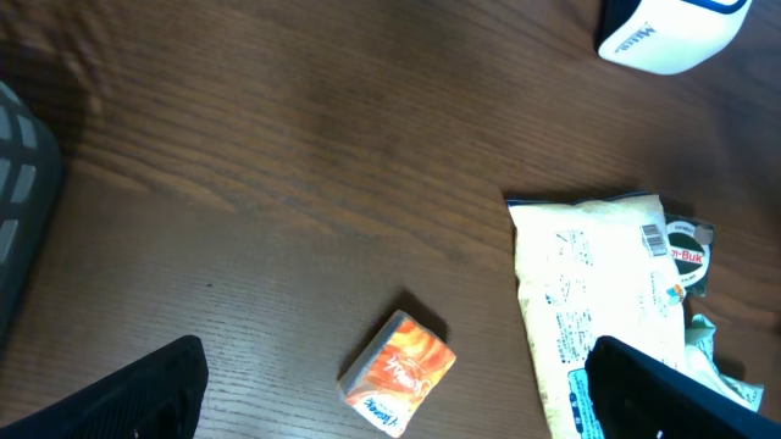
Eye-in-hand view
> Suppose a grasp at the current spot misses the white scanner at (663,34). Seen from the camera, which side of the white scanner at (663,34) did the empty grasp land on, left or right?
Left.
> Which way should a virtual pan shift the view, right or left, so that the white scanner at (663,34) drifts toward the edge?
Left.
